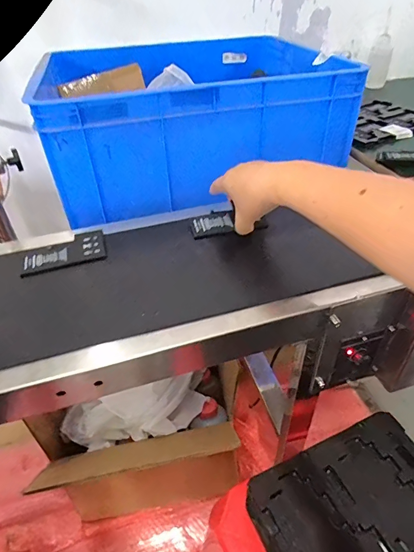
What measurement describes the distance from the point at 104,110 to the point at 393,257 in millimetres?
474

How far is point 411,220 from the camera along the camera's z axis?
276 mm

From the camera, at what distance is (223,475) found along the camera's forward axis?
33.67 inches

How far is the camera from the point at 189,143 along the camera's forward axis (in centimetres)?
63.5

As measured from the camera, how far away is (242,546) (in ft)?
1.518

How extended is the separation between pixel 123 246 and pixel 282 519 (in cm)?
38.7

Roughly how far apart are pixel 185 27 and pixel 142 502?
48.03 inches

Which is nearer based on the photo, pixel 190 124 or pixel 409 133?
pixel 190 124

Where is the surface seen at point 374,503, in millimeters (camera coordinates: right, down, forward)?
(195, 265, 426)

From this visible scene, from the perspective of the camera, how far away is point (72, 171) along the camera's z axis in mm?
611

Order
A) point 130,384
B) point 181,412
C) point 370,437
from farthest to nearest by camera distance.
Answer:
point 181,412
point 370,437
point 130,384

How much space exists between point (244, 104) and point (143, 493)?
85.7 centimetres

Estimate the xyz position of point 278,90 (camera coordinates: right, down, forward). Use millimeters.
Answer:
(120, -309, 611)

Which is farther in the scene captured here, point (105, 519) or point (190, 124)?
point (105, 519)

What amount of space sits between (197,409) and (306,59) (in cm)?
80.4

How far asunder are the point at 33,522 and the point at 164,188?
2.680 ft

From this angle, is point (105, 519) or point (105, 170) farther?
point (105, 519)

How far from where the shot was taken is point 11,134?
0.954 metres

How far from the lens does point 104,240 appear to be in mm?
489

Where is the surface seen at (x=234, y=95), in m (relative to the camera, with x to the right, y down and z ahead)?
(0.045, -0.295, 0.596)

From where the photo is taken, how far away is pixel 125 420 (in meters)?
0.745

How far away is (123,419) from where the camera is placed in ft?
2.444

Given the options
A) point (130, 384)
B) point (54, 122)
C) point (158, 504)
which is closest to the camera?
point (130, 384)
